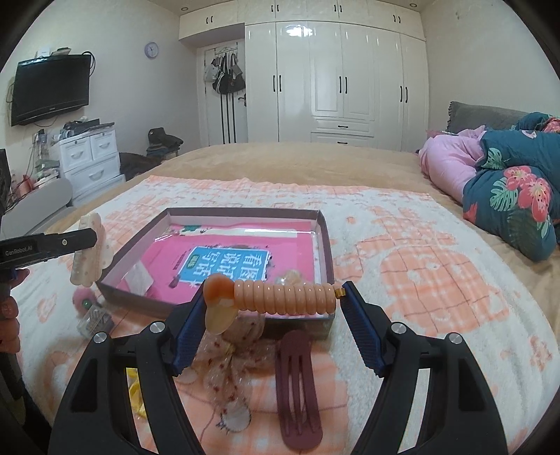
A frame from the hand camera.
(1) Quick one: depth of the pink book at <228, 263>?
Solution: 29.6 cm
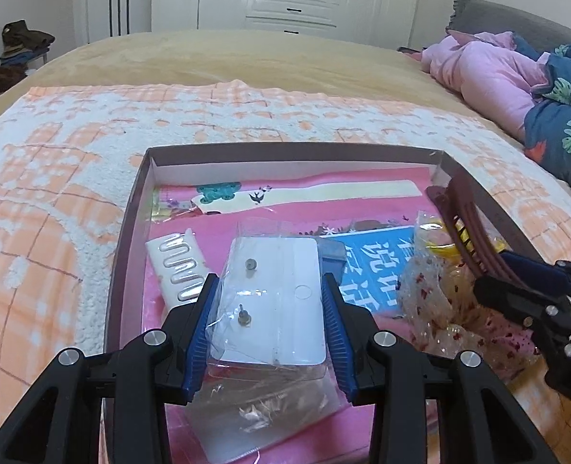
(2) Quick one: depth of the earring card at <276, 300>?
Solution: 10.9 cm
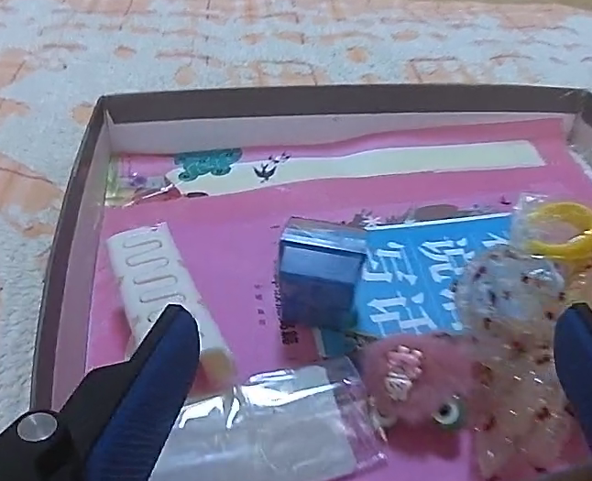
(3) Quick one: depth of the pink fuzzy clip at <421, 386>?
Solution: 18.0 cm
